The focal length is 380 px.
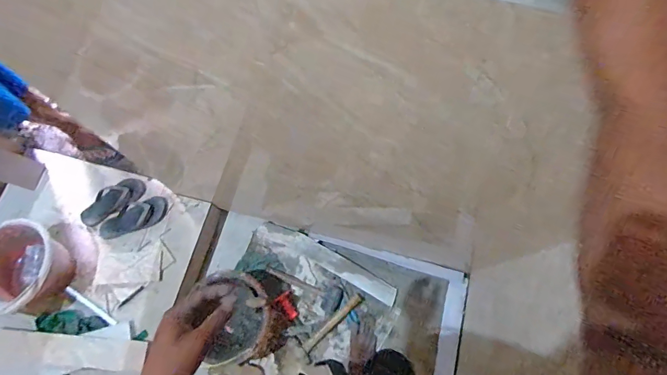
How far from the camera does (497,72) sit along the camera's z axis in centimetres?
39.0

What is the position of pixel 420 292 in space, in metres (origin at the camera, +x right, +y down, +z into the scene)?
(0.317, 0.381, 1.375)

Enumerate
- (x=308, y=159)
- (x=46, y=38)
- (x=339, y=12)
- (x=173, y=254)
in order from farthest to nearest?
(x=308, y=159)
(x=173, y=254)
(x=46, y=38)
(x=339, y=12)

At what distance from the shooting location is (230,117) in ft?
4.80

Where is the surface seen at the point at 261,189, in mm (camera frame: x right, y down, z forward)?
(-293, 10, 1527)

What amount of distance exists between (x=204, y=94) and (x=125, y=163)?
1.426 feet

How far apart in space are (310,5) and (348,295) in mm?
1180

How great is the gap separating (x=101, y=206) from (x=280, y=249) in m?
0.68

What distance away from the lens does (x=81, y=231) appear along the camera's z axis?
139.7cm

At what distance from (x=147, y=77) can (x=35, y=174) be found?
1.942ft

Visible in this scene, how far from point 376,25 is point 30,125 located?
1713 millimetres

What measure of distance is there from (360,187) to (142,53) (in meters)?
0.93

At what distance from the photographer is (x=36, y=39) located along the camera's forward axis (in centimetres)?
111.3

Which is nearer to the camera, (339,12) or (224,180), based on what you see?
(339,12)

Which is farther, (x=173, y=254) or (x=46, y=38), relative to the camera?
(x=173, y=254)

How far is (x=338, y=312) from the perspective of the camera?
1379mm

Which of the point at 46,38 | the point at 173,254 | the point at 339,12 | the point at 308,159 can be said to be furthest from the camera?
the point at 308,159

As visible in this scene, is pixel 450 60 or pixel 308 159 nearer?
pixel 450 60

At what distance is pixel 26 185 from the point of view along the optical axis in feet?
4.75

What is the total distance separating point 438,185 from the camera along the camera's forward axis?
140.2 centimetres

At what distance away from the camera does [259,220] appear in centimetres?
151.7

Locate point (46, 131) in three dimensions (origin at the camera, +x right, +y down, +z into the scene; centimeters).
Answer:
(-118.6, -23.0, 156.1)

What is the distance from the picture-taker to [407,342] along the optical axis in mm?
1331
